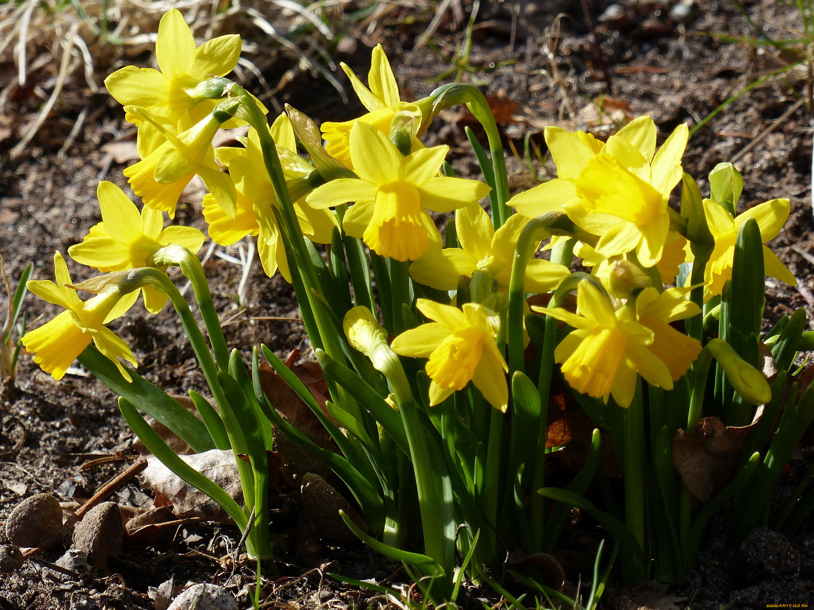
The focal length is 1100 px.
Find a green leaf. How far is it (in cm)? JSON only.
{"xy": [149, 399], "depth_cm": 38.0}
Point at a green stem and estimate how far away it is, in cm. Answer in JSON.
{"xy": [634, 468], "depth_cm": 34.4}
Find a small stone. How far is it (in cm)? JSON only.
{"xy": [99, 534], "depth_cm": 38.3}
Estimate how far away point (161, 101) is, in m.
0.340
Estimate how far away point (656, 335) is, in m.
0.312
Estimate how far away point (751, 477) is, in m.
0.357
